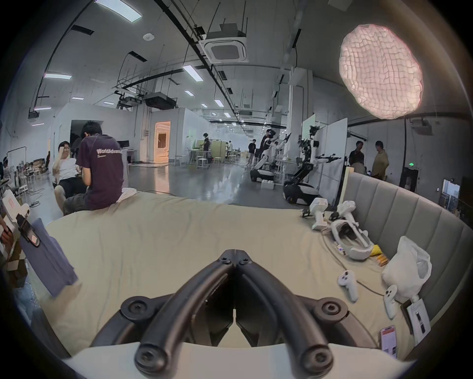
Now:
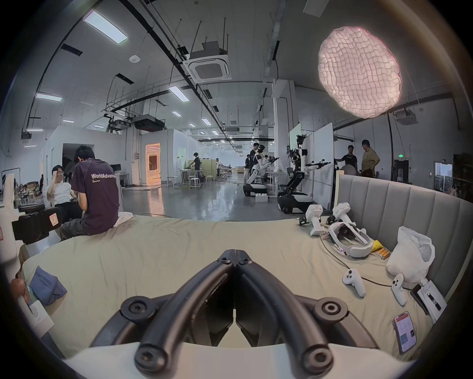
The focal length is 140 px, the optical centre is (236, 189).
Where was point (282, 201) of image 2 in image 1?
[288, 190]
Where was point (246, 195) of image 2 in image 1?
[253, 180]
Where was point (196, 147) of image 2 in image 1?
[206, 128]
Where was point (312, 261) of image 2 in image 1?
[310, 256]
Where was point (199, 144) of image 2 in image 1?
[210, 125]
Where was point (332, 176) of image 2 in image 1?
[341, 172]
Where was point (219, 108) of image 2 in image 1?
[233, 91]
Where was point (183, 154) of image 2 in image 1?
[192, 134]
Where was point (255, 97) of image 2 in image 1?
[271, 83]
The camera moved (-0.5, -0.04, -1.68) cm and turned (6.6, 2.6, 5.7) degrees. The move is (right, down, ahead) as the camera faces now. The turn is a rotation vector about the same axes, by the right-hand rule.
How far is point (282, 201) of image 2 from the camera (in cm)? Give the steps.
In image 1: (288, 190)
Lens distortion: small
Without the rotation = (288, 190) rotated by (-6.6, -2.6, -5.7) degrees = (282, 201)
Disparity in x = 282 - 282 = 0 px, too small to triangulate
Estimated depth: about 257.8 cm
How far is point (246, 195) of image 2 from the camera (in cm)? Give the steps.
In image 1: (253, 180)
Lens distortion: small
Without the rotation = (253, 180) rotated by (-6.6, -2.6, -5.7) degrees = (246, 195)
Disparity in x = 246 - 246 = 0 px, too small to triangulate
Estimated depth: about 415.8 cm
